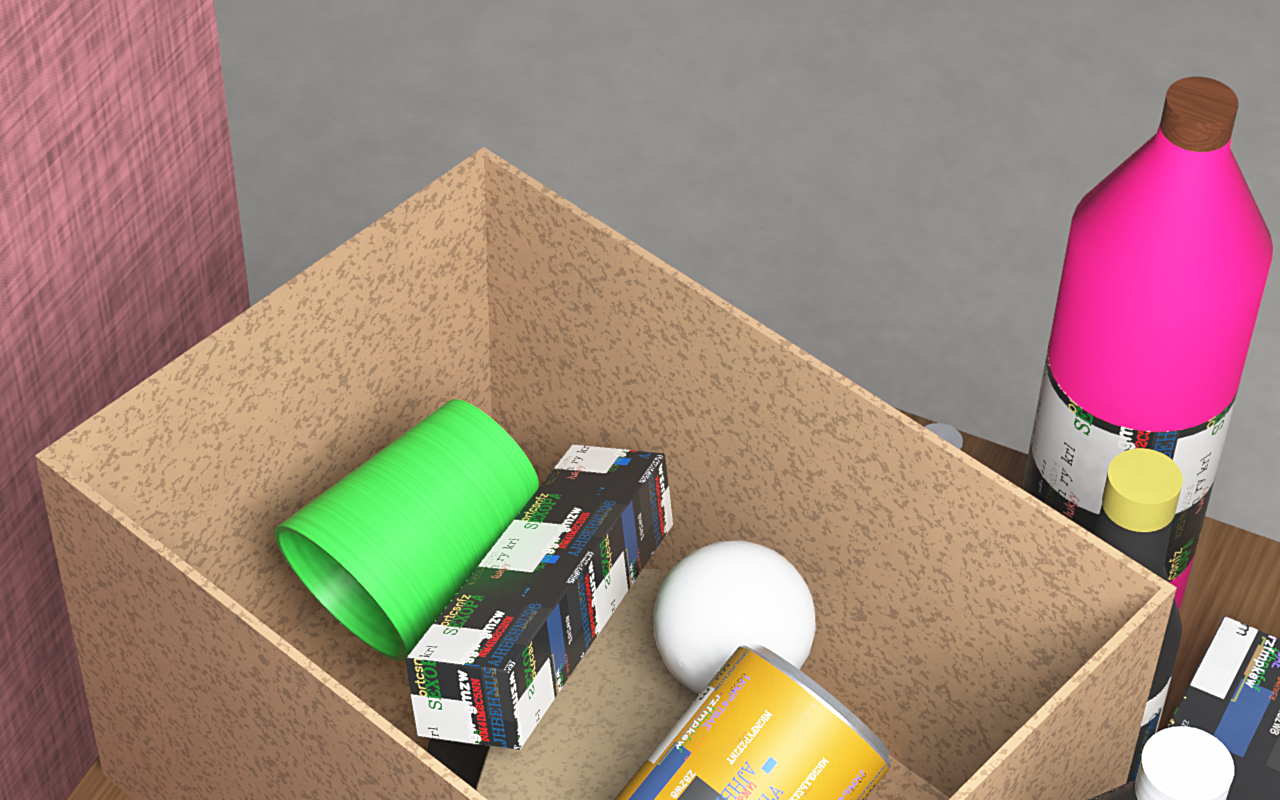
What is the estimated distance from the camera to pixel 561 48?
2662mm

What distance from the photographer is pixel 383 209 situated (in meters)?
2.497

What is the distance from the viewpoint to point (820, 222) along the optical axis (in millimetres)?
2497

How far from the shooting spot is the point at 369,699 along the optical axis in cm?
128.7

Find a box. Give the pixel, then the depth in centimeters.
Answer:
(539, 598), 111.5 centimeters

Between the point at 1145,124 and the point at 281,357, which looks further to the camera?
the point at 1145,124

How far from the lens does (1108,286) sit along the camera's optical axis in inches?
45.70

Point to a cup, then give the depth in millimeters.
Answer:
(409, 526), 1143 millimeters

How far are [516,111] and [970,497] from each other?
1.535 meters

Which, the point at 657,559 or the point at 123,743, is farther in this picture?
the point at 657,559

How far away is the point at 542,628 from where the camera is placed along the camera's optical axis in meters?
1.098

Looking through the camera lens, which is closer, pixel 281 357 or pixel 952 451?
pixel 952 451

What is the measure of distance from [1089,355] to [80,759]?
728 mm

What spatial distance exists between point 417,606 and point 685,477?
0.563 ft

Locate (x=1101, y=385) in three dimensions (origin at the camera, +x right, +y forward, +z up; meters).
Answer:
(0.205, 1.200, 0.006)

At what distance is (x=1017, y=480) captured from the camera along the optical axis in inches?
54.91

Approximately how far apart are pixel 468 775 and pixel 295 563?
5.04 inches

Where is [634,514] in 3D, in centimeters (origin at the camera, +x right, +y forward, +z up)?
(-0.2, 118.5, -5.0)

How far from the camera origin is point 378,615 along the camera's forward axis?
1197mm
